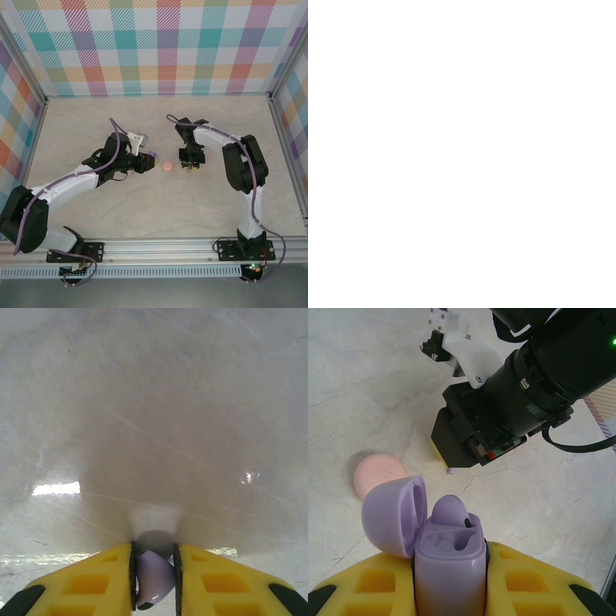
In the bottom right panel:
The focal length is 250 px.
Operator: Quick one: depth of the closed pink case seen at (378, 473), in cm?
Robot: Roughly 21.8cm
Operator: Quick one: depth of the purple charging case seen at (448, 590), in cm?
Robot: Roughly 6.1cm
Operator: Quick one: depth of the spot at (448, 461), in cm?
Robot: Roughly 25.0cm
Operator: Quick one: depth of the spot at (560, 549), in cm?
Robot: Roughly 35.4cm
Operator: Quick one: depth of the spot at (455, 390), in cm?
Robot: Roughly 19.8cm
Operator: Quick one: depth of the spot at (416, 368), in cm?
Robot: Roughly 31.2cm
